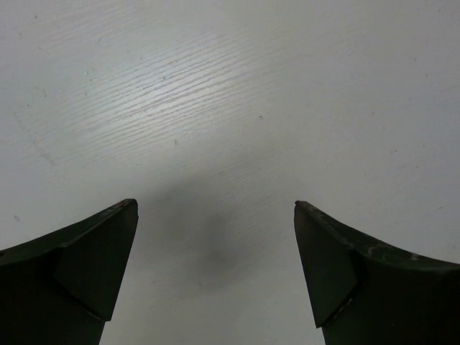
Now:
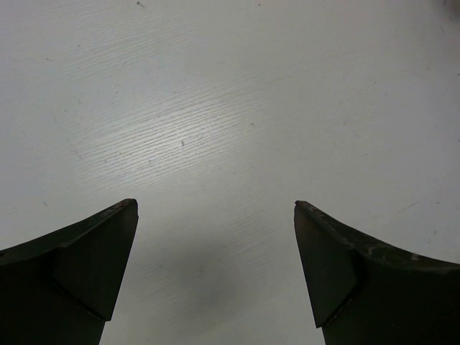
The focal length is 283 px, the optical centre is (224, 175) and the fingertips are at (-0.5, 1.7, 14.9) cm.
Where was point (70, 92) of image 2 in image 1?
[31, 81]
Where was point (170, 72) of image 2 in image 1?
[158, 52]
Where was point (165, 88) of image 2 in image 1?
[152, 72]
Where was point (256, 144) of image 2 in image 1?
[265, 142]
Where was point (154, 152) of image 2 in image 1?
[141, 154]
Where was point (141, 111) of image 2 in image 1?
[124, 104]
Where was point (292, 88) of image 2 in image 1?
[311, 70]
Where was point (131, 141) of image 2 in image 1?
[113, 141]
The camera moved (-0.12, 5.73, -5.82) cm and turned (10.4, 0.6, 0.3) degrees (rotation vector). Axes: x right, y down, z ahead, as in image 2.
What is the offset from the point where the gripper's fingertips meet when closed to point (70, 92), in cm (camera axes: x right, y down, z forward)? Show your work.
Match in image 1: (31, 81)
Lens distortion: small
Corrected for the turn = (31, 81) rotated by (-10.4, -0.6, -0.3) degrees = (34, 136)
Parallax in y = 136 − 92 = 44 px
Pixels from centre = 136 − 175 = -39 px
Depth = (focal length × move down − pixels from centre × move ahead) ÷ parallax = (283 × 5.73 − (-39) × (-5.82)) ÷ 44 = (1621.59 − 226.98) ÷ 44 = 1394.61 ÷ 44 = 31.7 cm
Right of the camera ≈ -17.6 cm
Down from the camera ≈ -9.4 cm
Offset = (right, down, depth) − fingertips = (-17.6, -9.4, 31.7) − (-0.5, 1.7, 14.9) = (-17.1, -11.1, 16.8) cm
Is that point where the fingertips would close? no
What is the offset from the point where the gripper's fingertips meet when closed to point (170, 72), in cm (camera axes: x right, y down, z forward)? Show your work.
Match in image 1: (158, 52)
Lens distortion: small
Corrected for the turn = (158, 52) rotated by (-10.4, -0.6, -0.3) degrees = (158, 109)
Parallax in y = 109 − 72 = 37 px
Pixels from centre = 109 − 175 = -66 px
Depth = (focal length × move down − pixels from centre × move ahead) ÷ parallax = (283 × 5.73 − (-66) × (-5.82)) ÷ 37 = (1621.59 − 384.12) ÷ 37 = 1237.47 ÷ 37 = 33.4 cm
Right of the camera = (x − centre x) × depth ÷ focal length = (170 − 224) × 33.4 ÷ 283 = -6.4 cm
Down from the camera = (y − centre y) × depth ÷ focal length = (72 − 175) × 33.4 ÷ 283 = -12.2 cm
Offset = (right, down, depth) − fingertips = (-6.4, -12.2, 33.4) − (-0.5, 1.7, 14.9) = (-5.9, -13.9, 18.5) cm
Is that point where the fingertips would close? no
